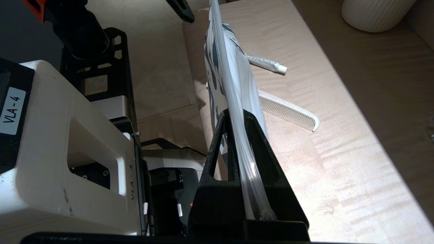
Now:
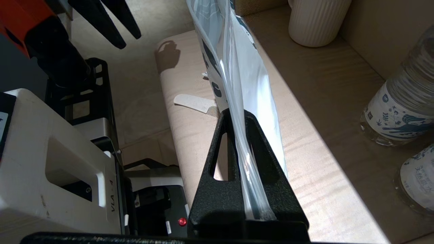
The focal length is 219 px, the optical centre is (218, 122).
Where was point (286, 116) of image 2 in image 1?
[337, 112]
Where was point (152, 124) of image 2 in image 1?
[165, 103]
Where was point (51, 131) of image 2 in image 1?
[72, 112]
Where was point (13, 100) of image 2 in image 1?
[31, 75]
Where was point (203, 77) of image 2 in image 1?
hidden
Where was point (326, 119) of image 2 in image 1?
[385, 120]
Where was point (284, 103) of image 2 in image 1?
[334, 97]
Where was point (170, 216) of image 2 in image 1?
[182, 198]
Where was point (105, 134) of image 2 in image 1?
[124, 114]
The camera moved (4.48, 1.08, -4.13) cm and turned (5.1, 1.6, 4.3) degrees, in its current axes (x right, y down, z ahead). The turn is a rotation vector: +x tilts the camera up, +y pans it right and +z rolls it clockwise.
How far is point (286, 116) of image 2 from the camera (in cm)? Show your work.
Match in image 1: (337, 112)
Lens distortion: small
Without the rotation = (337, 112) rotated by (-5.1, -1.6, -4.3) degrees = (329, 123)
Parallax in x = 329 - 286 = 43 px
Pixels from centre = 329 - 218 = 111 px
Depth = (focal length * move right - pixels from centre * move ahead) / parallax = (219 * 4.48 - 111 * (-4.13)) / 43 = (981.12 - (-458.43)) / 43 = 1439.55 / 43 = 33.5 cm
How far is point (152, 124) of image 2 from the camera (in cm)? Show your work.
Match in image 1: (165, 103)
Lens distortion: small
Without the rotation = (165, 103) rotated by (-5.1, -1.6, -4.3) degrees = (158, 127)
Parallax in x = 158 - 152 = 6 px, too small to triangulate
Depth by eye ≈ 126.8 cm
